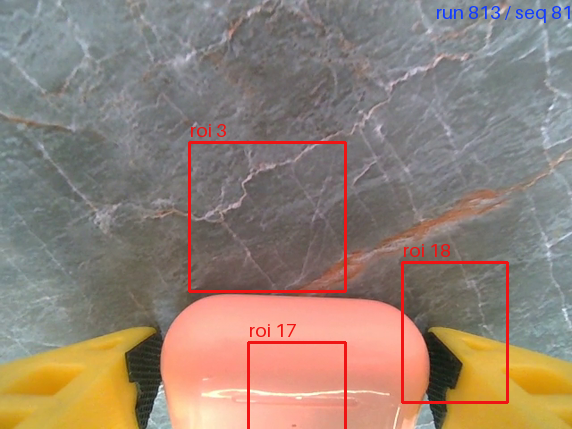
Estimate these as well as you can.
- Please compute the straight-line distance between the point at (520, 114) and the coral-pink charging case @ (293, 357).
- Looks like 67 millimetres.
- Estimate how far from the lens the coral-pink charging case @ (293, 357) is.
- Roughly 72 millimetres from the viewpoint.
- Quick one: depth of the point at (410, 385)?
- Estimated at 74 millimetres.
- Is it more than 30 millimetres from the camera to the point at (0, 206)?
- Yep
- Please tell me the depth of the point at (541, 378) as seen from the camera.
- Somewhere near 69 millimetres.
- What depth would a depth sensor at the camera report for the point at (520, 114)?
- Estimated at 69 millimetres.
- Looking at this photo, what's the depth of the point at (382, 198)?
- Roughly 76 millimetres.
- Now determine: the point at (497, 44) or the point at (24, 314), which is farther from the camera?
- I'd go with the point at (24, 314).
